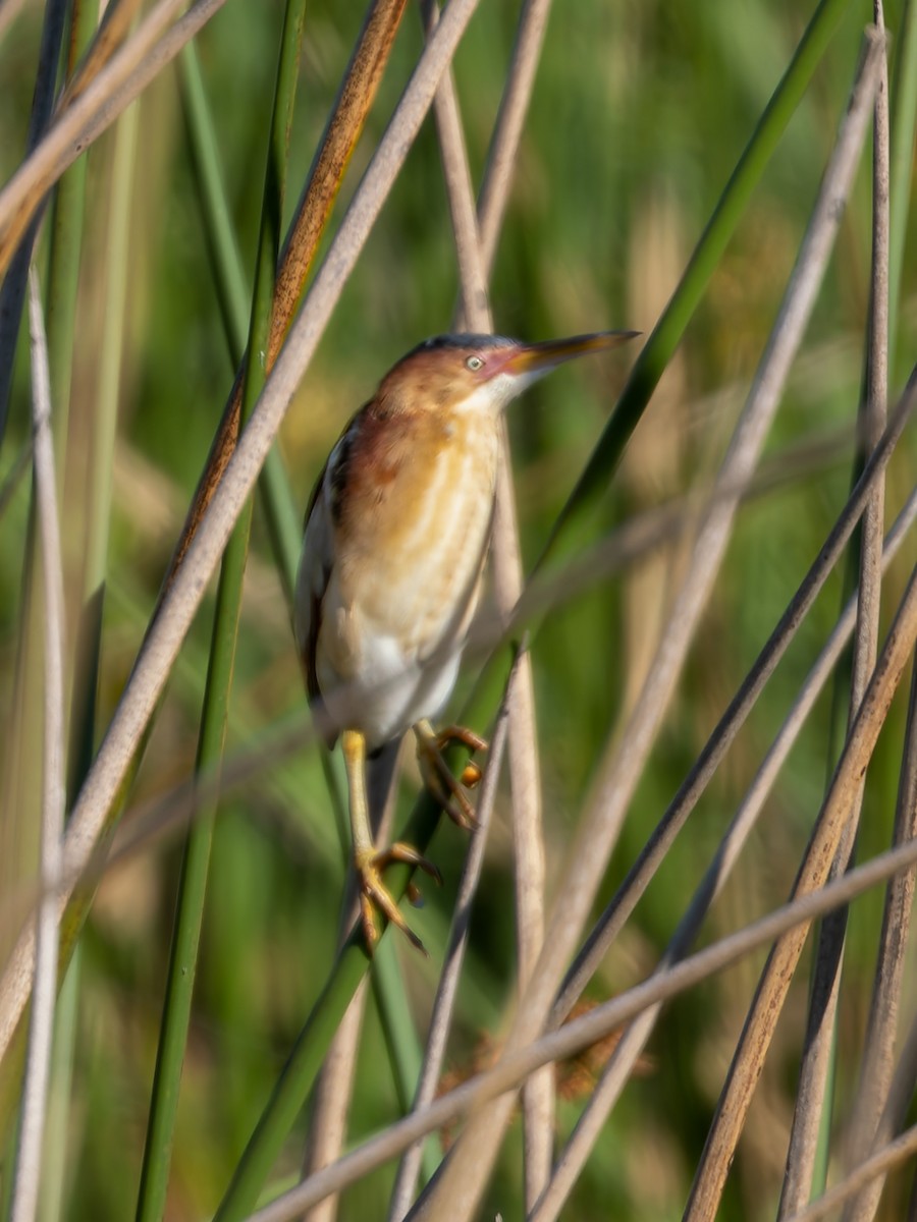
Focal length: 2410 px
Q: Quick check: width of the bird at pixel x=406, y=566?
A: 67 millimeters
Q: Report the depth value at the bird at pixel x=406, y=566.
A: 890 millimeters
